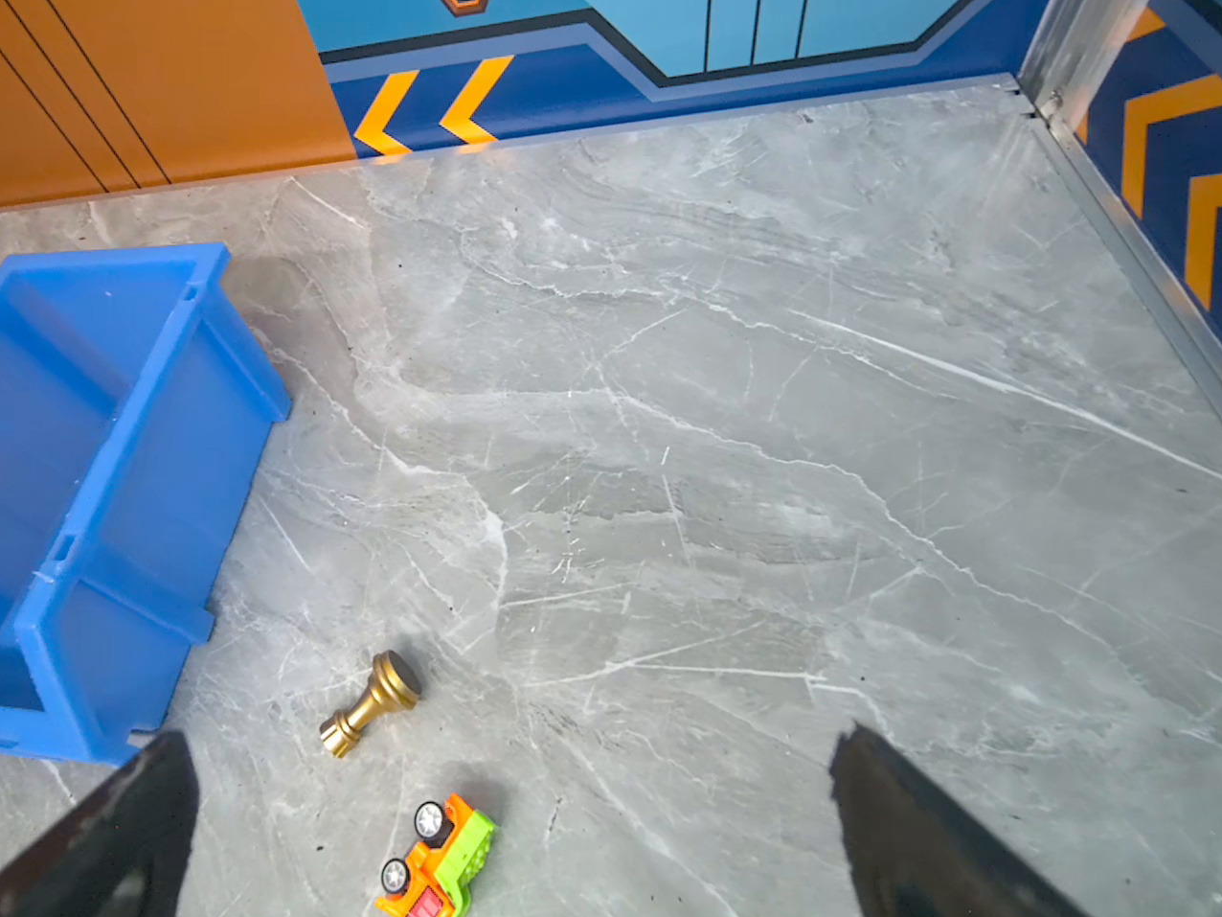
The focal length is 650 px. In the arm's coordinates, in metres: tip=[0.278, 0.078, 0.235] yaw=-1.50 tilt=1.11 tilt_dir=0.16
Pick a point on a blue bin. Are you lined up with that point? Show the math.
Blue bin: at (45, 594)
Where the gripper would land if it went straight down: (608, 853)
Error right in the image ≈ -0.212 m
Error up in the image ≈ 0.080 m
Image right, in the arm's axes = (cos(yaw), sin(yaw)) = (cos(-1.50), sin(-1.50)) = (0.071, -0.997)
Image up, in the arm's axes = (-sin(yaw), cos(yaw)) = (0.997, 0.071)
Move = error right · image right + error up · image up = -0.212 · (0.071, -0.997) + 0.080 · (0.997, 0.071) = (0.065, 0.217) m
New position = tip + move = (0.278, 0.078) + (0.065, 0.217) = (0.343, 0.295) m
Length of the move = √(0.065² + 0.217²) = 0.227 m
Lined up (within 0.02 m)? 0.227 ≥ 0.02, so no
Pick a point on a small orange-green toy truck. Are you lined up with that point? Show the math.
Small orange-green toy truck: at (437, 862)
Where the gripper would land if it went straight down: (608, 853)
Error right in the image ≈ -0.068 m
Error up in the image ≈ -0.002 m
Image right, in the arm's axes = (cos(yaw), sin(yaw)) = (cos(-1.50), sin(-1.50)) = (0.071, -0.997)
Image up, in the arm's axes = (-sin(yaw), cos(yaw)) = (0.997, 0.071)
Move = error right · image right + error up · image up = -0.068 · (0.071, -0.997) + (-0.002) · (0.997, 0.071) = (-0.007, 0.068) m
New position = tip + move = (0.278, 0.078) + (-0.007, 0.068) = (0.271, 0.146) m
Length of the move = √((-0.007)² + 0.068²) = 0.068 m
Lined up (within 0.02 m)? 0.068 ≥ 0.02, so no
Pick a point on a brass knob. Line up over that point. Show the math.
Brass knob: at (367, 713)
Where the gripper would land if it went straight down: (608, 853)
Error right in the image ≈ -0.109 m
Error up in the image ≈ 0.054 m
Image right, in the arm's axes = (cos(yaw), sin(yaw)) = (cos(-1.50), sin(-1.50)) = (0.071, -0.997)
Image up, in the arm's axes = (-sin(yaw), cos(yaw)) = (0.997, 0.071)
Move = error right · image right + error up · image up = -0.109 · (0.071, -0.997) + 0.054 · (0.997, 0.071) = (0.046, 0.113) m
New position = tip + move = (0.278, 0.078) + (0.046, 0.113) = (0.324, 0.191) m
Length of the move = √(0.046² + 0.113²) = 0.122 m
Lined up before moving (within 0.02 m)? 0.122 ≥ 0.02, so no
